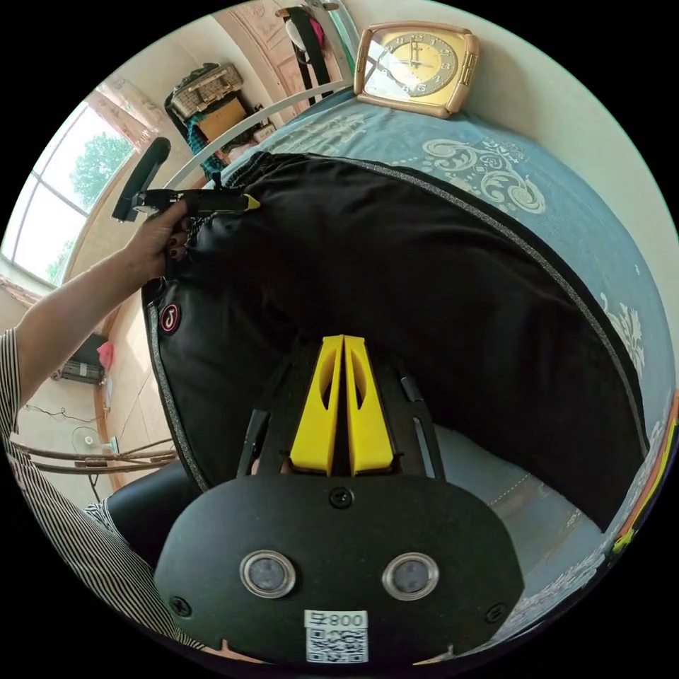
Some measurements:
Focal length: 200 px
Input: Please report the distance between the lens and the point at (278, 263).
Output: From the lens, the point at (278, 263) is about 10.8 inches away.
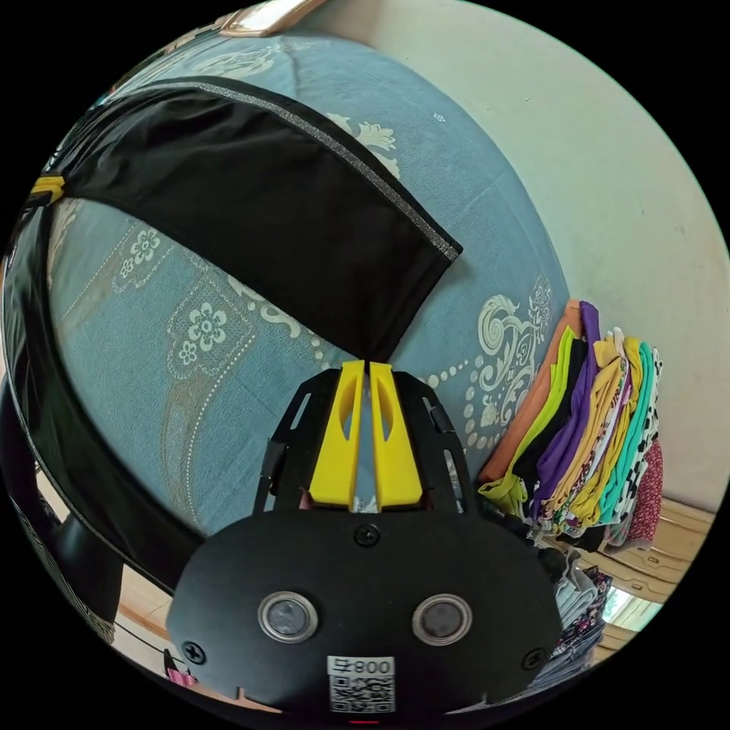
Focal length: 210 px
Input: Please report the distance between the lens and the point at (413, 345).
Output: From the lens, the point at (413, 345) is about 7.7 inches away.
